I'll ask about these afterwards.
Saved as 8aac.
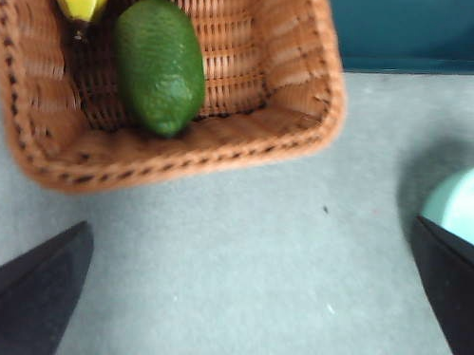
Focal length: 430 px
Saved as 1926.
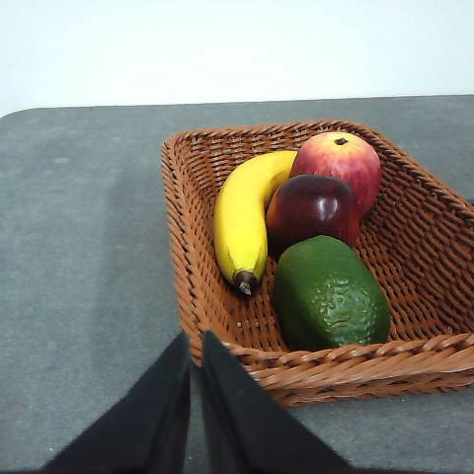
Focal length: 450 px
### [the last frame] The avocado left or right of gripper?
Right

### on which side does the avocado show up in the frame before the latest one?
Left

